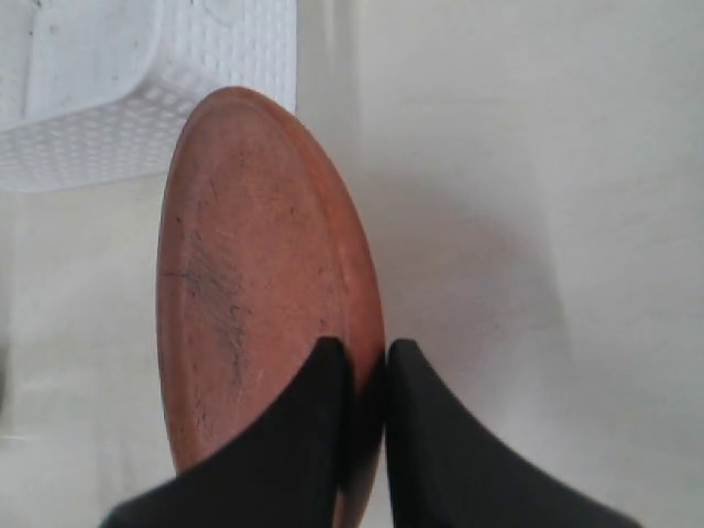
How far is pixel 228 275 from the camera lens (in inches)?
7.11

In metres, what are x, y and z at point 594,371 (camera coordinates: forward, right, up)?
(0.178, 0.079, -0.042)

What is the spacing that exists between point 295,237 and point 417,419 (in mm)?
73

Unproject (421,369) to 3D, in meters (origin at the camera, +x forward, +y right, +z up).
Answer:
(0.101, 0.013, -0.023)

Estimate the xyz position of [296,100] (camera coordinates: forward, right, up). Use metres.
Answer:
(0.247, -0.025, 0.065)

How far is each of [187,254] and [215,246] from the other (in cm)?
2.2

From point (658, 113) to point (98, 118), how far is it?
0.196m

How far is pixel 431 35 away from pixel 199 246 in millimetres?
125

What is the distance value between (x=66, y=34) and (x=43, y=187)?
4.02 inches

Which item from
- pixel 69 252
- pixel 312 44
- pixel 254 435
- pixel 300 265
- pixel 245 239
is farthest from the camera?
pixel 69 252

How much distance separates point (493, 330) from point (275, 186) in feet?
0.317

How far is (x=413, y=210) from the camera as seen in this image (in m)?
0.215

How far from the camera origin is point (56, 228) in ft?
1.033

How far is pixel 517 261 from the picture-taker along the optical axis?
0.194 m

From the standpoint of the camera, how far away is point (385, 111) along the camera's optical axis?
226mm

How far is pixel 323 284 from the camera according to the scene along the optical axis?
135mm

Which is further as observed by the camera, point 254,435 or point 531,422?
point 531,422

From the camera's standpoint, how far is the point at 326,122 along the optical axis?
9.41 inches

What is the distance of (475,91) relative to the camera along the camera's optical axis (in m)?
0.210

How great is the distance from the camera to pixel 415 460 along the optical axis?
0.250 feet

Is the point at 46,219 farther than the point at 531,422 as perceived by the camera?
Yes

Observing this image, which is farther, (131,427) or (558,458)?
(131,427)

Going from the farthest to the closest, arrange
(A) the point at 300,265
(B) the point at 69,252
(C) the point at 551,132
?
(B) the point at 69,252
(C) the point at 551,132
(A) the point at 300,265
